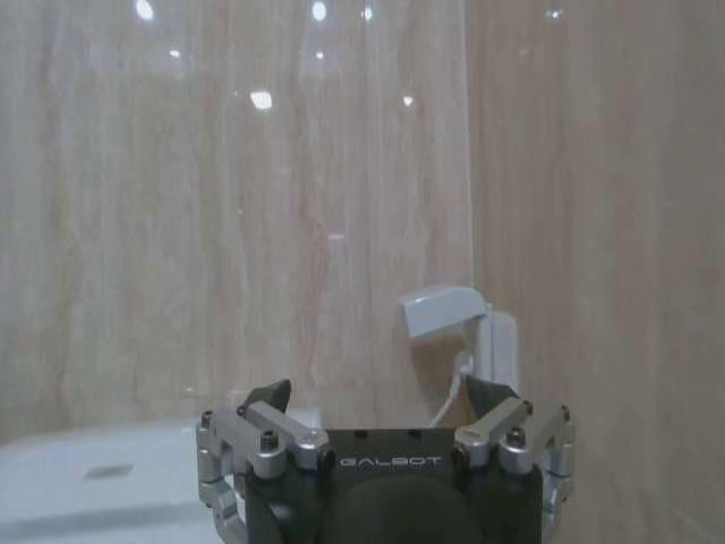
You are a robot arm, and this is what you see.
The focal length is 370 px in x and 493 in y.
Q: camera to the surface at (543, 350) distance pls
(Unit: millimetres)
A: 437 millimeters.
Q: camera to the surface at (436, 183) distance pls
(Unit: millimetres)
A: 634 millimeters.
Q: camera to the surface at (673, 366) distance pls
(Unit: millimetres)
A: 266 millimeters.
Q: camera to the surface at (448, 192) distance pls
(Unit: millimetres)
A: 634 millimeters.
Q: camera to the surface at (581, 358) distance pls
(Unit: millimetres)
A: 367 millimeters.
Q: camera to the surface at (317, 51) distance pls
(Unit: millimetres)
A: 635 millimeters.
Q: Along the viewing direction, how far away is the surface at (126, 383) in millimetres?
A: 583 millimeters.
